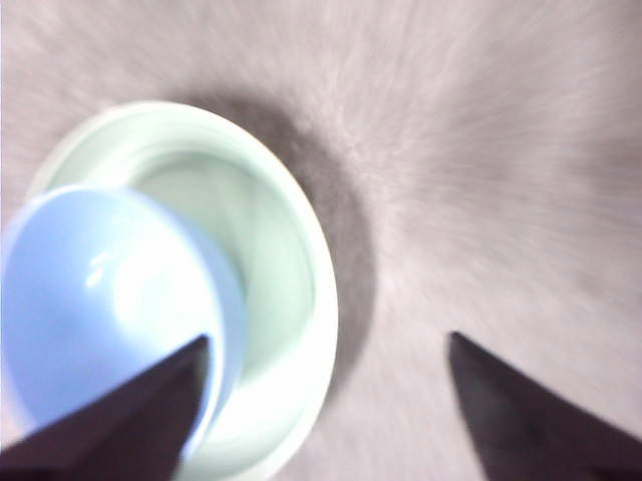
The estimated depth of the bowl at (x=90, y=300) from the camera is 0.246m.
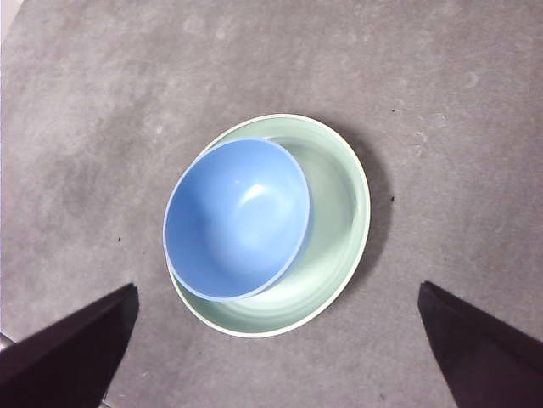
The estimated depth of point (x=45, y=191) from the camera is 0.517m.
